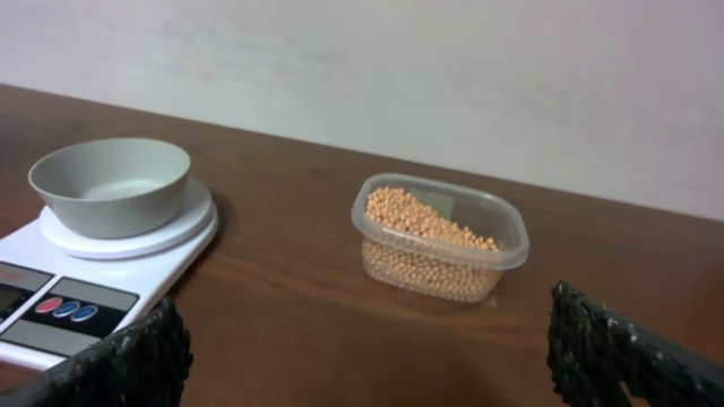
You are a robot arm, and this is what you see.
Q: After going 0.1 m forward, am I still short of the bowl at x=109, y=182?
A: yes
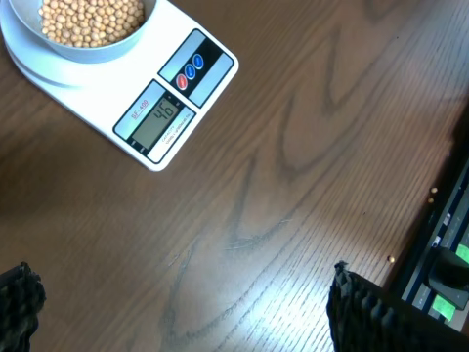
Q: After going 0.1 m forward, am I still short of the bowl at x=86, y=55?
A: yes
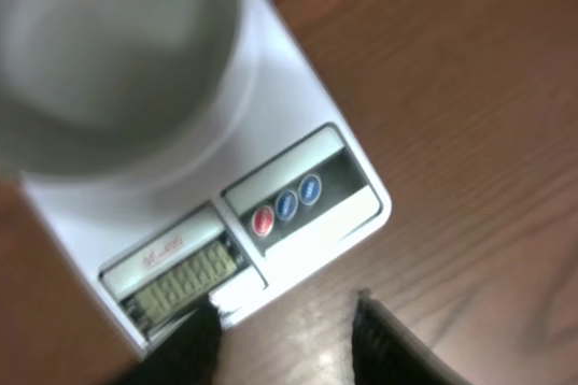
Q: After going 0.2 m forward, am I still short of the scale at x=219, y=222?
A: no
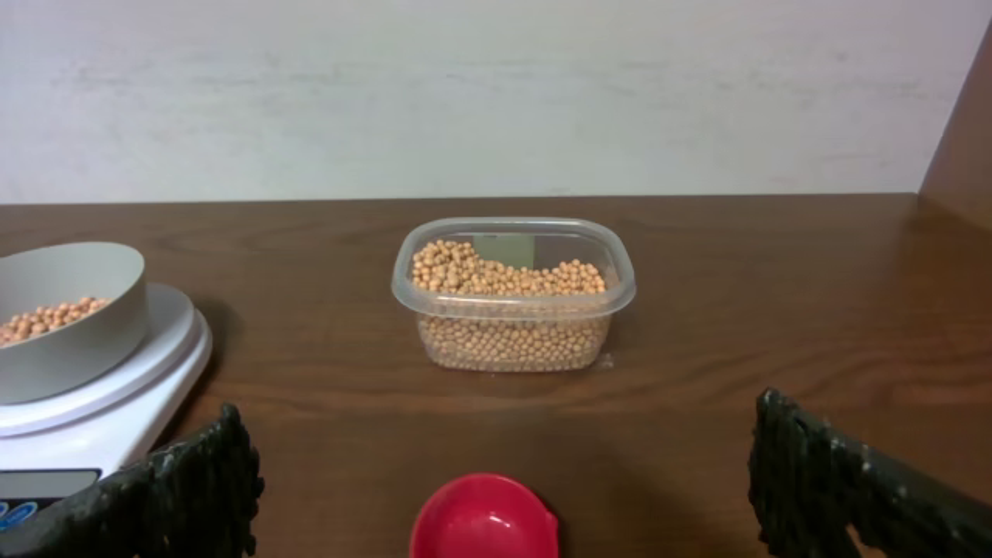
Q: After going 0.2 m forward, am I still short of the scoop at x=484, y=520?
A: no
